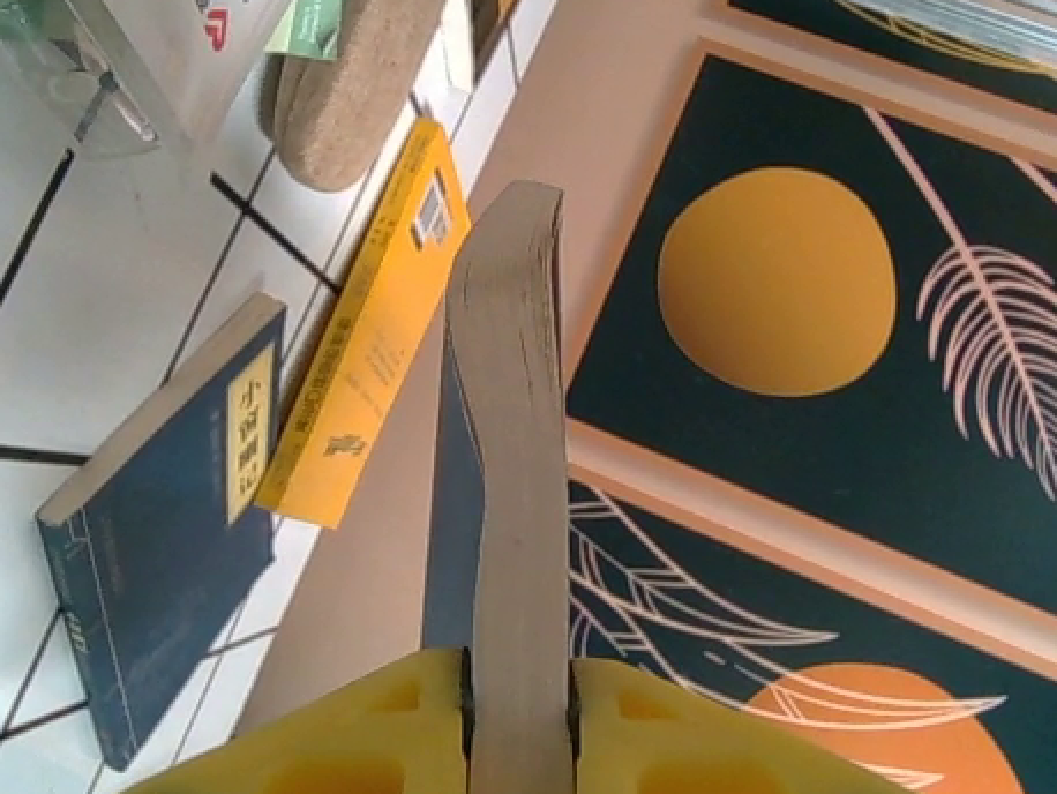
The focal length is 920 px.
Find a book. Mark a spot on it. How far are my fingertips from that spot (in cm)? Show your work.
Where the fingertips would meet: at (507, 704), depth ≈ 9.4 cm
Book: at (418, 227), depth ≈ 48.4 cm
Ahead = object depth - fingertip depth = 48.4 - 9.4 = 39.0 cm
Right of the fingertips ≈ -4.1 cm
Down from the fingertips ≈ -11.1 cm
Straight-line distance = √(ahead² + right² + down²) = √(39.0² + (-4.1)² + (-11.1)²) = 40.8 cm
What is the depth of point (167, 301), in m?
0.30
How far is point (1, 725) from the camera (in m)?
0.31
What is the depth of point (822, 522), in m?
0.66
